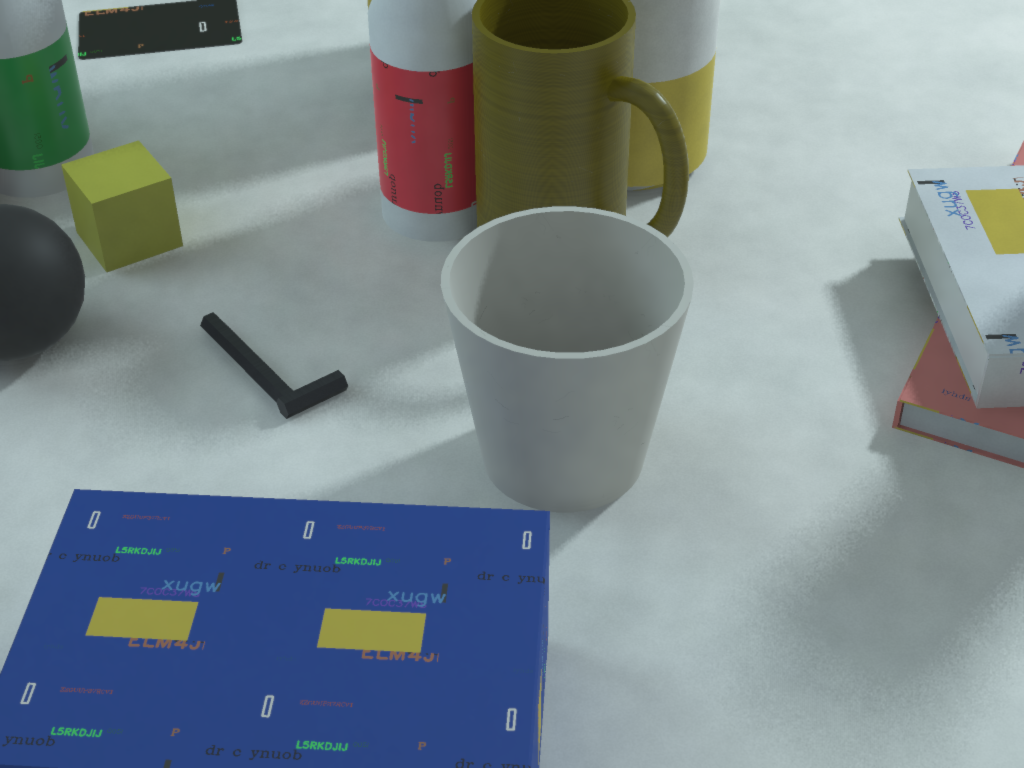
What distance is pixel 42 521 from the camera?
568mm

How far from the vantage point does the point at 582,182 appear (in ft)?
2.089

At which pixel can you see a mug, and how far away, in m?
[564,109], 0.612 m

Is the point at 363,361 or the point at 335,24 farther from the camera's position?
the point at 335,24

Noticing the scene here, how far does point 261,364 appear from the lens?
2.042 feet

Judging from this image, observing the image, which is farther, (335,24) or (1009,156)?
(335,24)

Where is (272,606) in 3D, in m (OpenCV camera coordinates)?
(-0.069, 0.065, 0.455)

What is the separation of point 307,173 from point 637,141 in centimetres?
15.8

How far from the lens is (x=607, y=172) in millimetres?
641

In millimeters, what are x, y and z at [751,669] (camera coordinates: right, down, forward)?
(79, 94, 515)

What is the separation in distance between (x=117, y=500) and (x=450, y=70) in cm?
24.7

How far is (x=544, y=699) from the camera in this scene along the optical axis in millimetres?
506

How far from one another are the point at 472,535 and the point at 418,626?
0.039 meters

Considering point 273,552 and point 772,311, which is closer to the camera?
point 273,552

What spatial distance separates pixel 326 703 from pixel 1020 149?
458 mm

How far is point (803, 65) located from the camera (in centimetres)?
81.5

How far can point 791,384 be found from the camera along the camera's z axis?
0.623 m

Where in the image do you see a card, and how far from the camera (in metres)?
(158, 28), 0.848 metres

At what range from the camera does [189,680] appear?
17.11 inches
